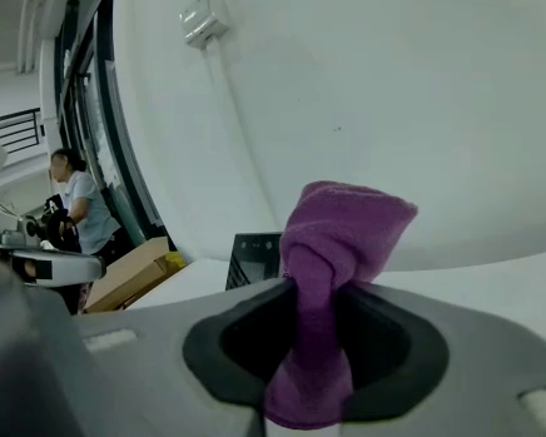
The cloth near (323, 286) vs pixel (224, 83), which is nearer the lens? The cloth near (323, 286)
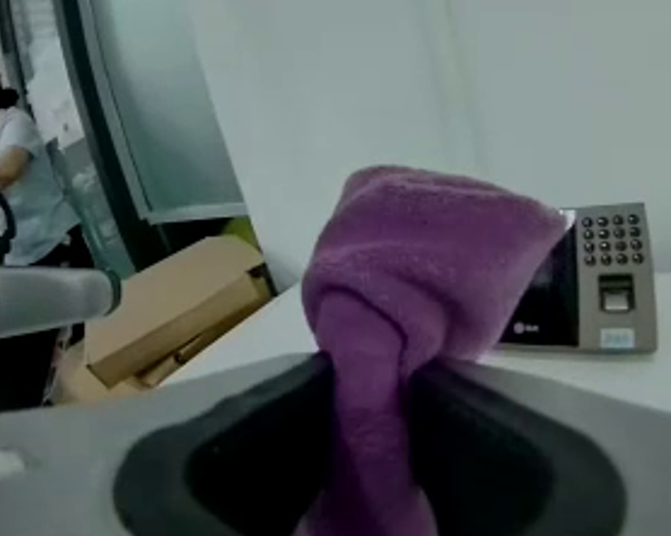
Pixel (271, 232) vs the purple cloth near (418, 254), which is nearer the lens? The purple cloth near (418, 254)
